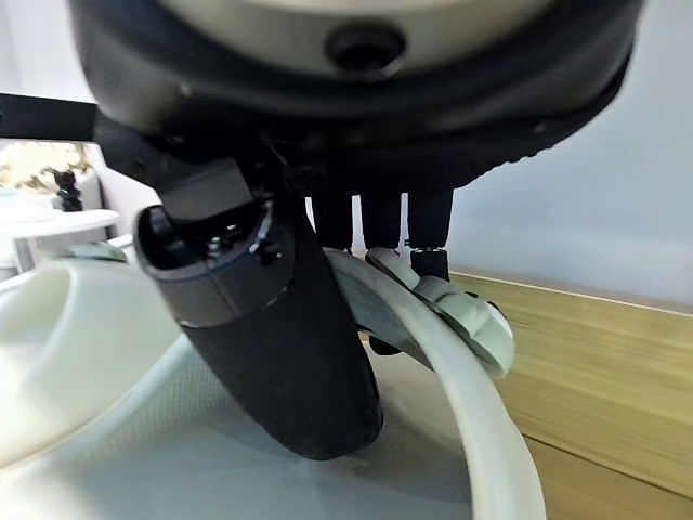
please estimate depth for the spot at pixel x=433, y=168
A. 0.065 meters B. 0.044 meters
A
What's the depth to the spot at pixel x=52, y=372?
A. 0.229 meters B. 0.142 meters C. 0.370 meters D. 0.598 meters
B
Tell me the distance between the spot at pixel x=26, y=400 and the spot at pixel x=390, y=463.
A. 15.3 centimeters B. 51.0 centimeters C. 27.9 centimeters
A
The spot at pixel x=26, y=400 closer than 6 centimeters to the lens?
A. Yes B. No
B
